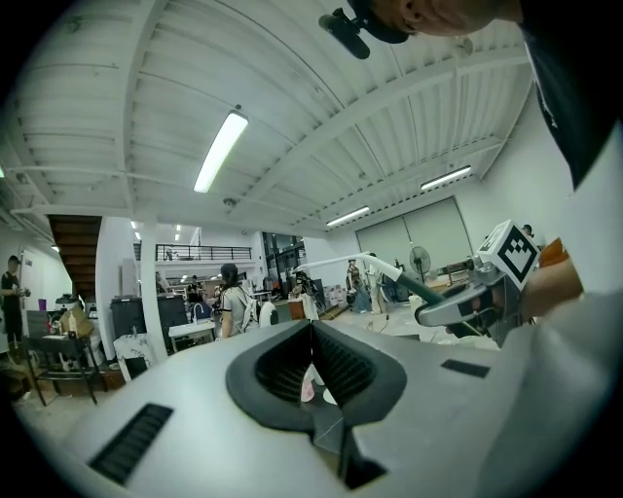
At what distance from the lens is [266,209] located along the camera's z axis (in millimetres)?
3210

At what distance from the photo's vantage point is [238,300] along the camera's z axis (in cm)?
125.6

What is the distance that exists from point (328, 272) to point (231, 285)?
4410 mm

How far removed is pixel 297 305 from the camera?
3.446 meters

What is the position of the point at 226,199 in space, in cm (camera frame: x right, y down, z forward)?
(-120.4, -69.7, 188.8)

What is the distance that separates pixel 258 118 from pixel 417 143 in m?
2.360

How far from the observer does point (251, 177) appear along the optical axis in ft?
6.819

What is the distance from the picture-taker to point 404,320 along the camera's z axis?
250.8cm

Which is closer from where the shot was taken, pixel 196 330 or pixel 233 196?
pixel 196 330

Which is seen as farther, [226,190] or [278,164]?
[226,190]

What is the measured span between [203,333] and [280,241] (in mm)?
4694

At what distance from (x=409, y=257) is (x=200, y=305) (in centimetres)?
549.7

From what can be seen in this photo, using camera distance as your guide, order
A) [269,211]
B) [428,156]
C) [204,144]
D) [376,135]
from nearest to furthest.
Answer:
[204,144] → [376,135] → [428,156] → [269,211]

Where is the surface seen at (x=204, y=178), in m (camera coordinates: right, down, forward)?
(-1.228, -0.817, 1.406)

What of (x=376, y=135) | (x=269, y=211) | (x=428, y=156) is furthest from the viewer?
(x=269, y=211)

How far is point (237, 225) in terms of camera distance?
306.2 cm

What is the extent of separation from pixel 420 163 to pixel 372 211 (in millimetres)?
2344

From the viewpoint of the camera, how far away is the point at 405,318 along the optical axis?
2.587 m

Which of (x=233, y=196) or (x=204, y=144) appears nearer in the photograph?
(x=204, y=144)

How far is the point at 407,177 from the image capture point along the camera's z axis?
2.519 metres

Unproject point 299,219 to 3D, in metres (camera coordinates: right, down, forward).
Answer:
(-0.318, -0.828, 4.117)

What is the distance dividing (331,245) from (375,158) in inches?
143.68

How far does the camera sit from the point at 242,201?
2540mm
